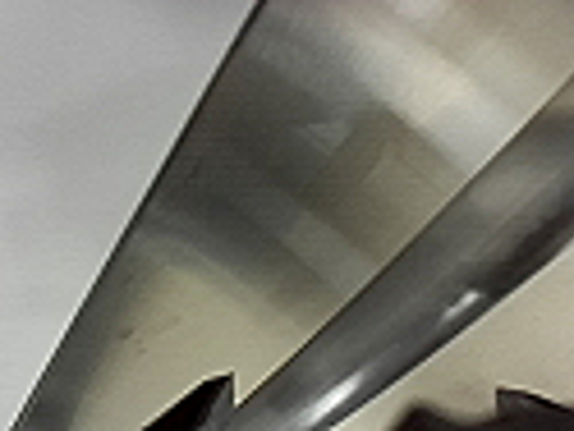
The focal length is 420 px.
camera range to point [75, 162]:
4.8 inches
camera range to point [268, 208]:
5.8 inches
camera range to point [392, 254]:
6.3 inches
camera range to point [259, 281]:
6.8 inches
